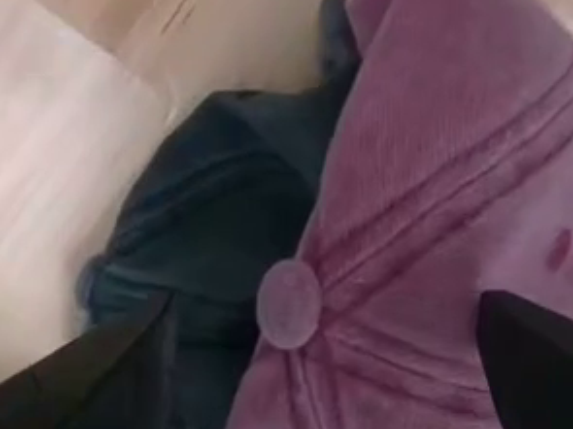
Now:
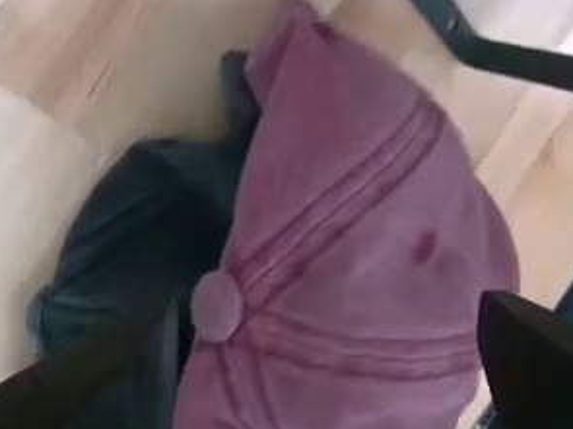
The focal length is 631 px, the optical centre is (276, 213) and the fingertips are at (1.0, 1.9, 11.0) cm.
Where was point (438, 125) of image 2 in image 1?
out of view
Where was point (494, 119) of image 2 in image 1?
out of view
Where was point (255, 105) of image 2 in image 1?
[355, 52]
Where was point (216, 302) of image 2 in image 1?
[288, 299]
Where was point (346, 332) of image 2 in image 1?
[458, 356]
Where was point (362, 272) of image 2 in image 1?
[486, 276]
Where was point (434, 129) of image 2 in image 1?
out of view
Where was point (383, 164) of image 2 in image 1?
[526, 134]
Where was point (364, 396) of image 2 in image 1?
out of view
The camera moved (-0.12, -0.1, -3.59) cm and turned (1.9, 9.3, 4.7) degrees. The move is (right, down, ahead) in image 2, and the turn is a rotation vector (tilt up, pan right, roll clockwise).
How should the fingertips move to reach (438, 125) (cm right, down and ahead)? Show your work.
Match in image 1: out of view, so can't triangulate
Depth ≈ 17.3 cm
Right of the camera = (x - centre x) * depth / focal length = (438 - 276) * 17.3 / 631 = 4.4 cm
Down from the camera = (y - centre y) * depth / focal length = (125 - 213) * 17.3 / 631 = -2.4 cm
From the fingertips = (right, down, depth) - fingertips = (4.4, -2.4, 17.3) - (1.0, 1.9, 11.0) = (3.4, -4.3, 6.3) cm
Between the fingers? no
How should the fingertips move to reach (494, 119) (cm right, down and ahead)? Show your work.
Match in image 1: out of view, so can't triangulate
Depth ≈ 32.5 cm
Right of the camera = (x - centre x) * depth / focal length = (494 - 276) * 32.5 / 631 = 11.2 cm
Down from the camera = (y - centre y) * depth / focal length = (119 - 213) * 32.5 / 631 = -4.8 cm
From the fingertips = (right, down, depth) - fingertips = (11.2, -4.8, 32.5) - (1.0, 1.9, 11.0) = (10.2, -6.7, 21.5) cm
Between the fingers? no
